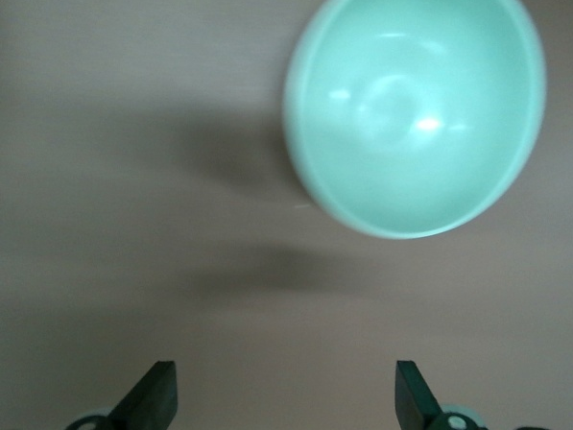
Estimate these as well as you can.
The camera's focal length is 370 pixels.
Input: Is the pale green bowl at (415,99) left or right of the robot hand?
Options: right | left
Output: right
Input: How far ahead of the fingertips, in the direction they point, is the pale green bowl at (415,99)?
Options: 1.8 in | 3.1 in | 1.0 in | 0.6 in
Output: 3.1 in
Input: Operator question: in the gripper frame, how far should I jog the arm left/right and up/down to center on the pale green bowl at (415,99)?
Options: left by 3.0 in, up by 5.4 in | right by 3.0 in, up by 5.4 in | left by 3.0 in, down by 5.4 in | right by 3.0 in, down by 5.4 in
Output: right by 3.0 in, up by 5.4 in
